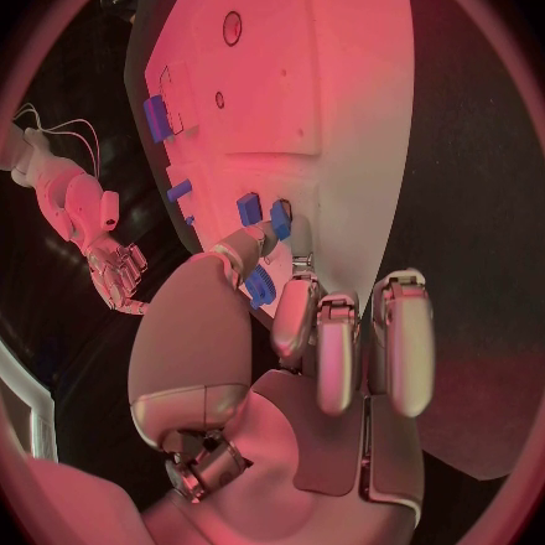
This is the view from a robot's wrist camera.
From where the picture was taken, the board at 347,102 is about 0.07 meters away.
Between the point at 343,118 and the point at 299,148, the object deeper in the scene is the point at 299,148.
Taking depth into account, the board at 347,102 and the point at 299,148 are 0.04 meters apart.
